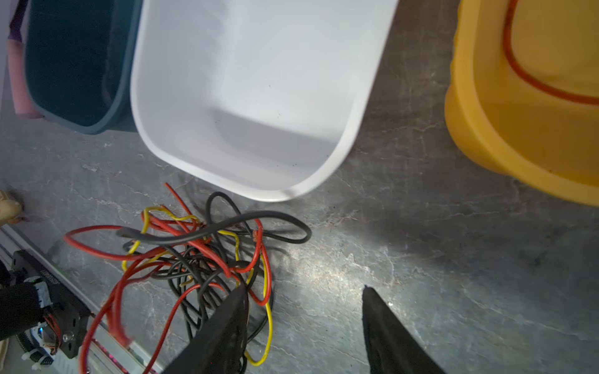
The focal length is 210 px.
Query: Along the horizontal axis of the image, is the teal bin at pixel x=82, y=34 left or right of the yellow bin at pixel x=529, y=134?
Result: Left
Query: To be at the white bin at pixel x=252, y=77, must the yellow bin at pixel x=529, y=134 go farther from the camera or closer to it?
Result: Farther
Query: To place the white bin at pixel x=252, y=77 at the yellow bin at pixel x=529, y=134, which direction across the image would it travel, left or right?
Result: Right
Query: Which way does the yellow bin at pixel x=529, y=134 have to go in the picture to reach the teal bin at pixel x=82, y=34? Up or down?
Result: Up
